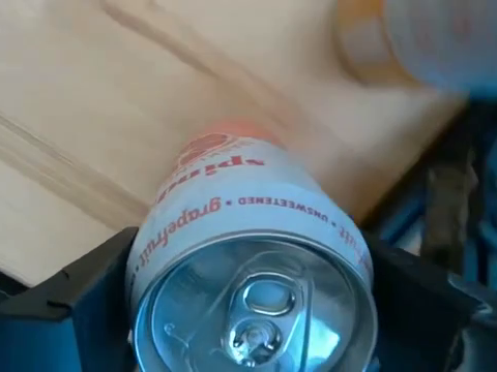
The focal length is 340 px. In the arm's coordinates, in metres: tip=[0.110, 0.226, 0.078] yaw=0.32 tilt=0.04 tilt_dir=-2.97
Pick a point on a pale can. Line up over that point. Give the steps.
Pale can: pixel (253, 279)
Spot straight below the gripper: (253, 243)
Offset right in the picture ≈ -0.002 m
Offset up in the picture ≈ 0.007 m (as if seen from straight overhead; perspective puts the point's pixel below the landing spot)
Picture right, in the arm's axes = (cos(yaw), sin(yaw)) = (cos(0.32), sin(0.32)) = (0.949, 0.315)
Picture up, in the arm's axes = (-sin(yaw), cos(yaw)) = (-0.315, 0.949)
Move = offset right × picture right + offset up × picture up = -0.002 × (0.949, 0.315) + 0.007 × (-0.315, 0.949) = (-0.004, 0.006) m
New position = tip + move = (0.110, 0.226) + (-0.004, 0.006) = (0.106, 0.232) m
Distance to move = √((-0.004)² + 0.006²) = 0.007 m
Lined up to begin with (within 0.02 m)? 0.007 < 0.02, so yes
